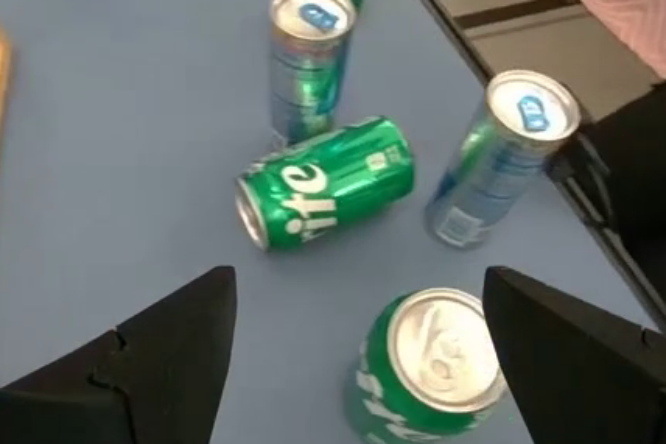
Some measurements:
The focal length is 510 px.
Query: Which way to the upright green can at (431,368) from the tool tip, left or right?
Result: Hmm, right.
Query: How far is the upright green can at (431,368) in front of your fingers, counting only the gripper's forward direction (centimeters)? Round it.
Result: Roughly 8 cm ahead of the tips.
Query: In the wrist image, what vertical offset does the upright green can at (431,368) have from the end effector's pointing axis (centimeters)? Round it.
Result: Just 8 cm down.
